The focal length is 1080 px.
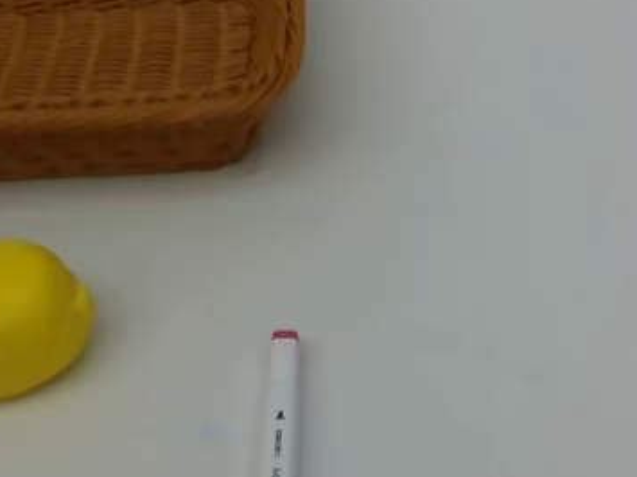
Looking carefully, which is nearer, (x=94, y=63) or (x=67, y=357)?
(x=67, y=357)

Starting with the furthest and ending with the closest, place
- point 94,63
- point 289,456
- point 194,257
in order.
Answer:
point 94,63 → point 194,257 → point 289,456

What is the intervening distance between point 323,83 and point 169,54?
3.81 inches

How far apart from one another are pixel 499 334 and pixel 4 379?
0.21 metres

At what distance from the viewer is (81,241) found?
1.740 ft

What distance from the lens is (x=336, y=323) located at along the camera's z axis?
0.48 meters

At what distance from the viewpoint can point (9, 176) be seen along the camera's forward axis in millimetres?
559

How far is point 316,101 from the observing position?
1.935 ft

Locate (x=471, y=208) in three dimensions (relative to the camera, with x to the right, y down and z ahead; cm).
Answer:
(7.3, -1.4, 52.5)

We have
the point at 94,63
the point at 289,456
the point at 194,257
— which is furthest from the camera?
the point at 94,63

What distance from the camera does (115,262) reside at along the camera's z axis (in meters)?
0.52

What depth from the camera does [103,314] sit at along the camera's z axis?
0.50 metres

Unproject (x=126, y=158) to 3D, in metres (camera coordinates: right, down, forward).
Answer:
(-0.098, -0.041, 0.544)

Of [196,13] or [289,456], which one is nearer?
[289,456]

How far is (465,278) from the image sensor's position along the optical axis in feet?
1.62

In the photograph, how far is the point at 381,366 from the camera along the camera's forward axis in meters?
0.47

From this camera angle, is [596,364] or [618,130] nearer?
[596,364]

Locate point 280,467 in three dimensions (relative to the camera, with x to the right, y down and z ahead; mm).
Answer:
(-15, 89, 419)

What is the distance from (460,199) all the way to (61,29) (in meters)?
0.28

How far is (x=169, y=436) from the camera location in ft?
1.47

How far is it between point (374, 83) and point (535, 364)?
0.20m

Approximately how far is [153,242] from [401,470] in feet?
0.57

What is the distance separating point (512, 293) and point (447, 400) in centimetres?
6.5
